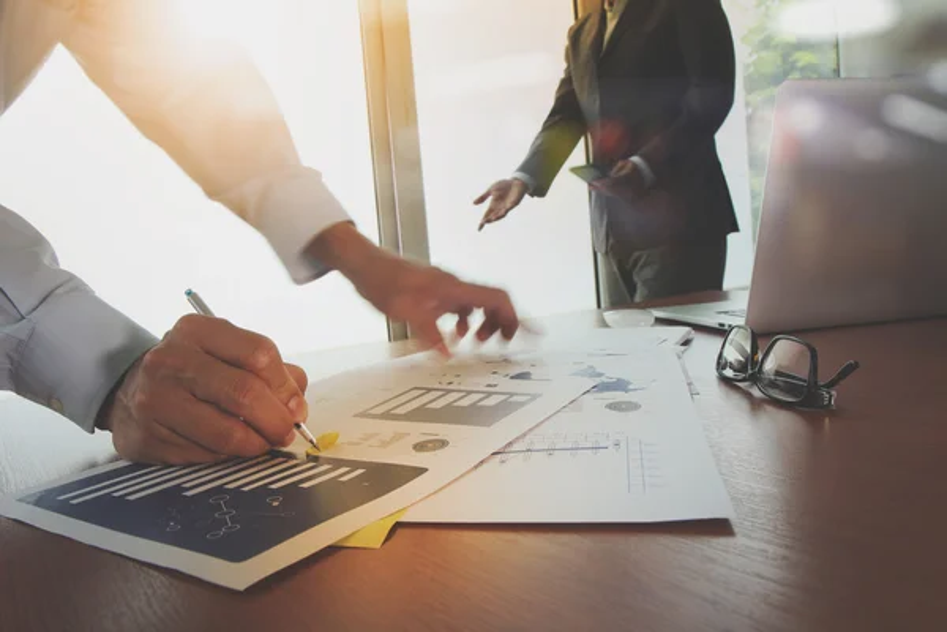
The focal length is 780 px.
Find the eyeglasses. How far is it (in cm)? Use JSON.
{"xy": [778, 368], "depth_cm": 73.2}
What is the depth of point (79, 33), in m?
1.07
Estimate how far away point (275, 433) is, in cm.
63.8
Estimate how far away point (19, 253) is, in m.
0.78
